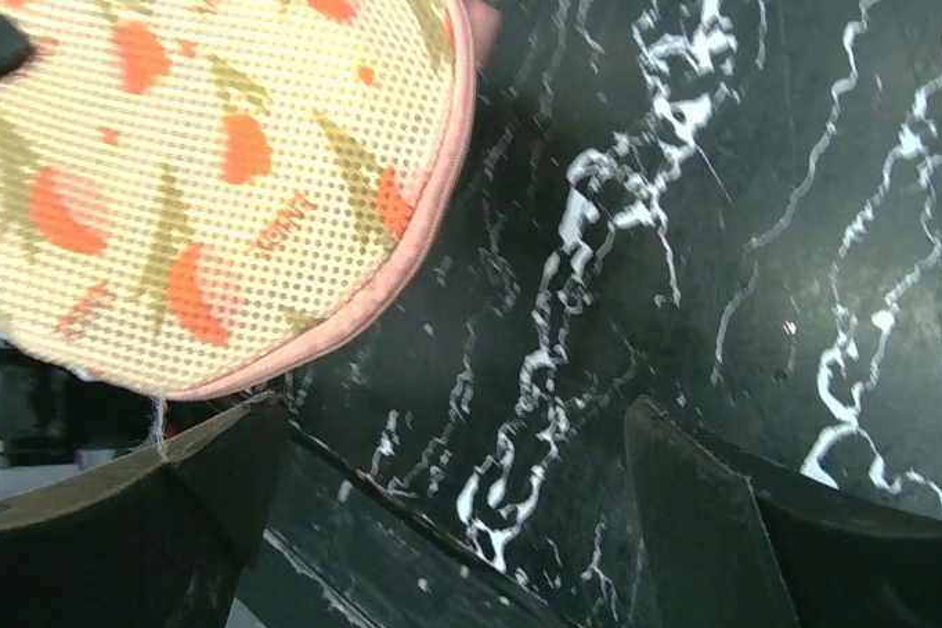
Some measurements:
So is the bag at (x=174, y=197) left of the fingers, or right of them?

left

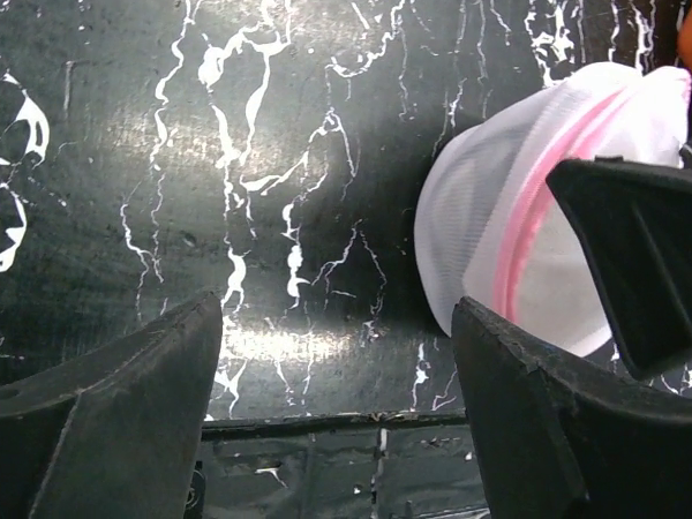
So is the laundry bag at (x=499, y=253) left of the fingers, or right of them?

right

